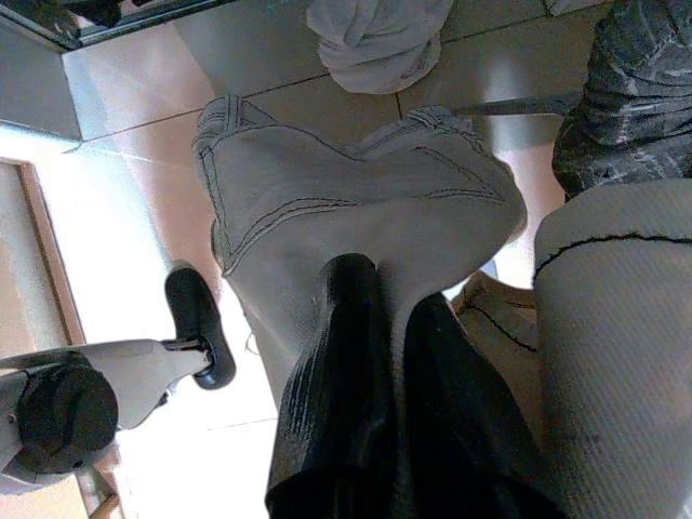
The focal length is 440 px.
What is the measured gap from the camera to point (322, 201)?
145mm

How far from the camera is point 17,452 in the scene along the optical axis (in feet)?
1.017

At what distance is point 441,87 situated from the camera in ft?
2.010

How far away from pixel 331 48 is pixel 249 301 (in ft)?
1.706

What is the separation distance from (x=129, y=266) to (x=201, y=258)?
121 mm

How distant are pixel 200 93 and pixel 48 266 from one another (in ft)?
1.214

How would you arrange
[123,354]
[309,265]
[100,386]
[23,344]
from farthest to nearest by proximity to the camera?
[23,344]
[123,354]
[100,386]
[309,265]

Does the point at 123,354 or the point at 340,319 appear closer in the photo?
the point at 340,319

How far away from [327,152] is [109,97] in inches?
23.71

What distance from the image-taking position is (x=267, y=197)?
154mm

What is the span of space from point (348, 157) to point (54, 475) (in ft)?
1.057

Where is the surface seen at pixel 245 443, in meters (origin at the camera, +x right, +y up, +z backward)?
(-0.155, -0.297, -0.684)

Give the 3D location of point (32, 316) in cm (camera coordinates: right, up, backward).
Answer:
(-46.2, -9.2, -64.7)

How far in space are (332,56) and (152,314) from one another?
1.517 feet

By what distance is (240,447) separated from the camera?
686 millimetres

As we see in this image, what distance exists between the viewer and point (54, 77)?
0.627 meters

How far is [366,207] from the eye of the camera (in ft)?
0.452

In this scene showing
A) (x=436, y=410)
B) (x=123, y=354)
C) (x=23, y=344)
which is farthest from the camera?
(x=23, y=344)

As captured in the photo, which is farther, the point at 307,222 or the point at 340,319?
the point at 307,222

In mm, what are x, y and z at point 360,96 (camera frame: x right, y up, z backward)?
(21, 219, -608)

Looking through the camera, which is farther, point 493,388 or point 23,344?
point 23,344

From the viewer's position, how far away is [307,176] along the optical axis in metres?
0.163

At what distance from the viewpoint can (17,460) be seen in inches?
12.25
